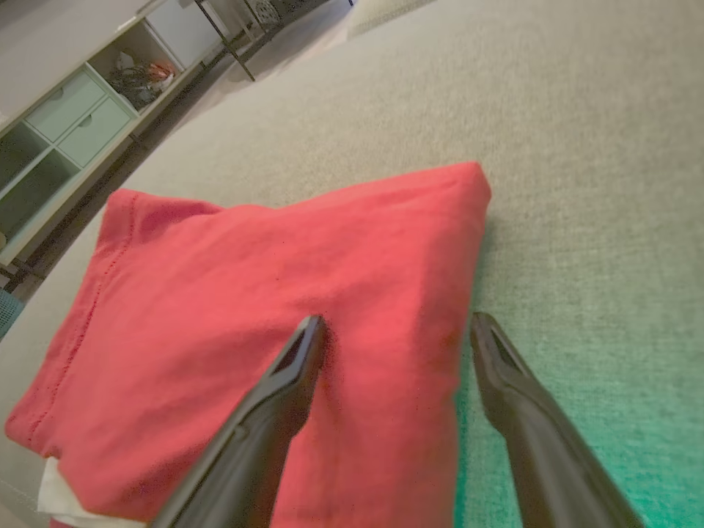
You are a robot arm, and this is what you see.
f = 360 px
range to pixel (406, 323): 3.7 inches
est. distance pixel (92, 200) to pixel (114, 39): 36.5 inches
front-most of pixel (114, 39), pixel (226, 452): Pixel (226, 452)
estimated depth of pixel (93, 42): 90.8 inches
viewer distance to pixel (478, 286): 4.9 inches
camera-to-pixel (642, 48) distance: 5.7 inches
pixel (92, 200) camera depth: 87.0 inches
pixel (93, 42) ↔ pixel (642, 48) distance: 119.2 inches
